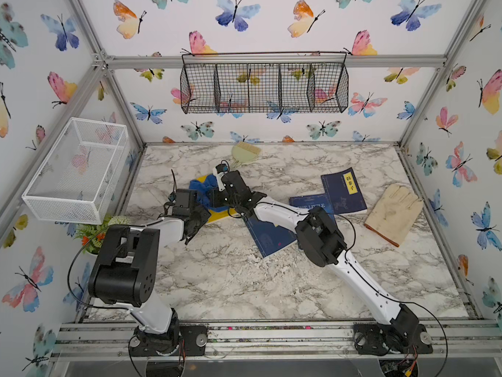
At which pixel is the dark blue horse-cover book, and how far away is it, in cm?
(341, 188), 106.9 cm
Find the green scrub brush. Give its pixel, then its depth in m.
(243, 152), 1.203 m
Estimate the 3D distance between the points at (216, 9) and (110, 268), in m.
0.77
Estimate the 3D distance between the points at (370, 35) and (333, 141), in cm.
47.6
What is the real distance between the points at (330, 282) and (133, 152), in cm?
96.8
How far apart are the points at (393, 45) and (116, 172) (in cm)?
95.4
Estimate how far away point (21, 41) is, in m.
0.67
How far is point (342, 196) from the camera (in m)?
1.04
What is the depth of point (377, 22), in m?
0.88
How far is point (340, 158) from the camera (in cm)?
118.4
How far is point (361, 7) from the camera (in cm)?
83.8
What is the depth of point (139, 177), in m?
1.13
